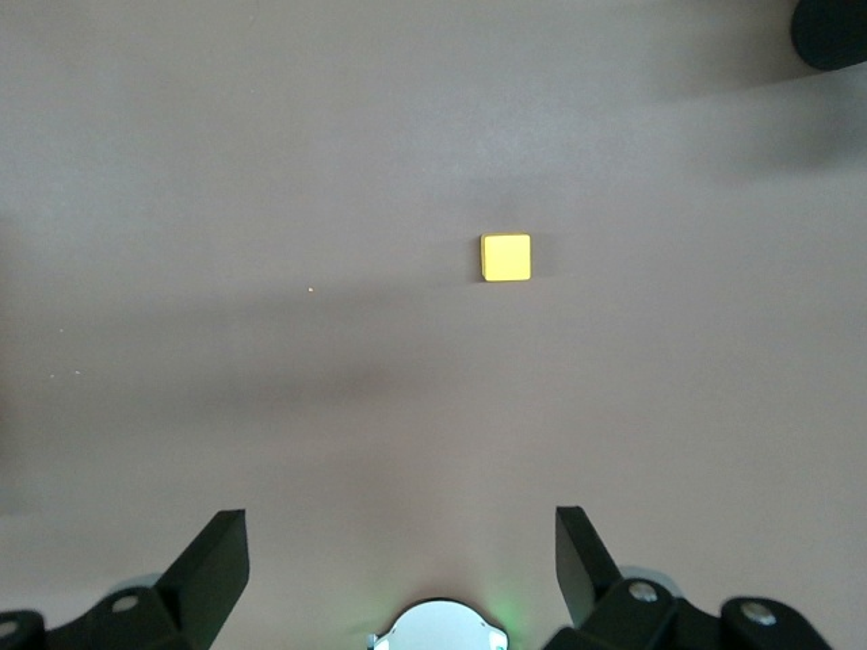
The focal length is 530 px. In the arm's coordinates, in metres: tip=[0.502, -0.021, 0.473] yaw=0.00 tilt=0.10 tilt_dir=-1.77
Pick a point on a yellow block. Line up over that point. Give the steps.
Yellow block: at (504, 249)
Where the gripper would land: (431, 291)
Offset right in the picture ≈ 0.082 m
Offset up in the picture ≈ 0.052 m
Picture right, in the arm's axes = (cos(yaw), sin(yaw)) = (cos(0.00), sin(0.00)) = (1.000, 0.000)
Picture up, in the arm's axes = (-sin(yaw), cos(yaw)) = (0.000, 1.000)
Move = offset right * picture right + offset up * picture up = 0.082 * (1.000, 0.000) + 0.052 * (0.000, 1.000) = (0.082, 0.052) m
New position = tip + move = (0.502, -0.021) + (0.082, 0.052) = (0.584, 0.031) m
Length of the move = sqrt(0.082^2 + 0.052^2) = 0.097 m
Lined up before the move (within 0.02 m)? 0.097 >= 0.02, so no
